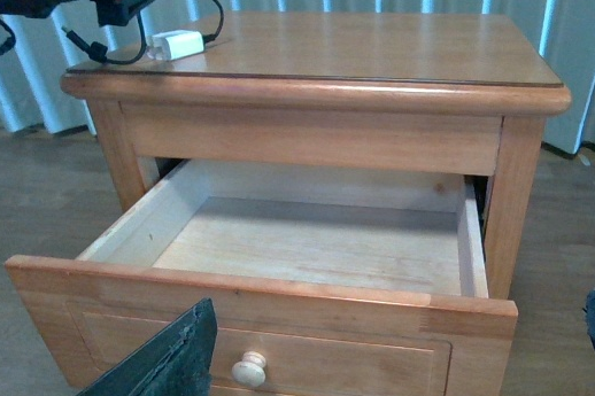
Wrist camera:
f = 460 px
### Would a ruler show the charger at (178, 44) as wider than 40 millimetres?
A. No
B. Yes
A

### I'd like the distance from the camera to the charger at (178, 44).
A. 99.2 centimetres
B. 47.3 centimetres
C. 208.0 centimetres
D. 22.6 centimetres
B

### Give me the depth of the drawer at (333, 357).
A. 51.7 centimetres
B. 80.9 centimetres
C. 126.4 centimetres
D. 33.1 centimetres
D

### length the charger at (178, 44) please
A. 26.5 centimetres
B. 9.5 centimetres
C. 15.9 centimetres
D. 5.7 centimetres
D

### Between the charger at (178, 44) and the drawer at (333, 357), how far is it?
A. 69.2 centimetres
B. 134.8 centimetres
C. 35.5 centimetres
C

